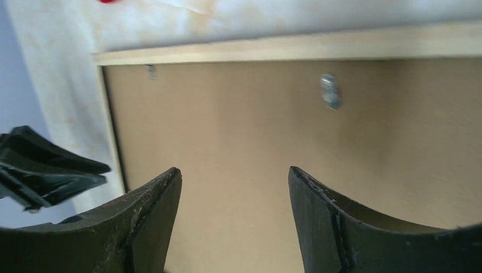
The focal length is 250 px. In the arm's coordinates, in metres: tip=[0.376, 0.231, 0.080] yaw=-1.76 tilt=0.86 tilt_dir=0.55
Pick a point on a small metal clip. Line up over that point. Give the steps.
Small metal clip: at (328, 81)
Where the gripper would land: (285, 146)
Offset right in the picture ≈ 0.031 m
Offset up in the picture ≈ 0.053 m
Picture right, in the arm's axes = (cos(yaw), sin(yaw)) = (cos(-1.76), sin(-1.76)) = (-0.188, -0.982)
Picture up, in the arm's axes = (-sin(yaw), cos(yaw)) = (0.982, -0.188)
Move = offset right × picture right + offset up × picture up = 0.031 × (-0.188, -0.982) + 0.053 × (0.982, -0.188) = (0.046, -0.040) m
Goal = tip + move = (0.376, 0.231) + (0.046, -0.040) = (0.422, 0.191) m
Length of the move = √(0.046² + (-0.040)²) = 0.061 m
Lined up before moving (within 0.02 m)? 0.061 ≥ 0.02, so no
